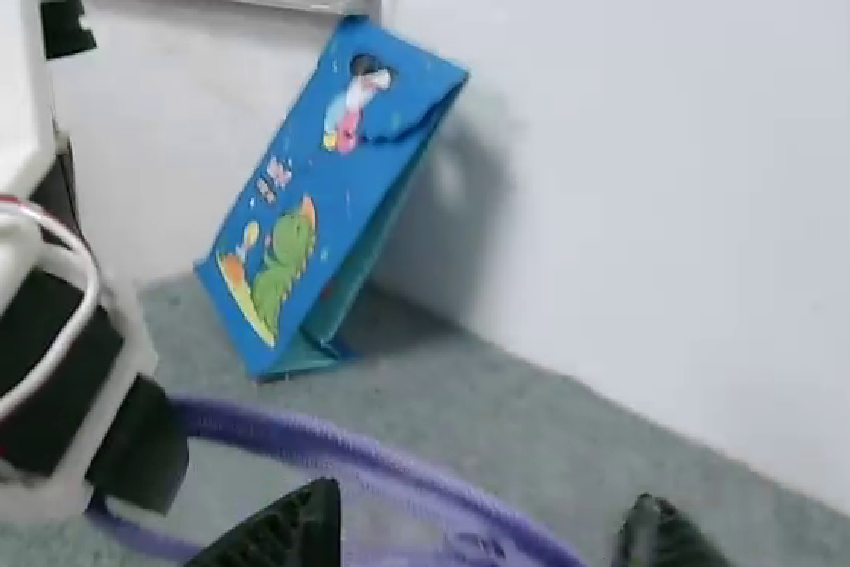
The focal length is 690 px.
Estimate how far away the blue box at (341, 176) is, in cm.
51.2
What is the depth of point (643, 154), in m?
0.443
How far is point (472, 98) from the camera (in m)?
0.520
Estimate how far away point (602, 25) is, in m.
0.435
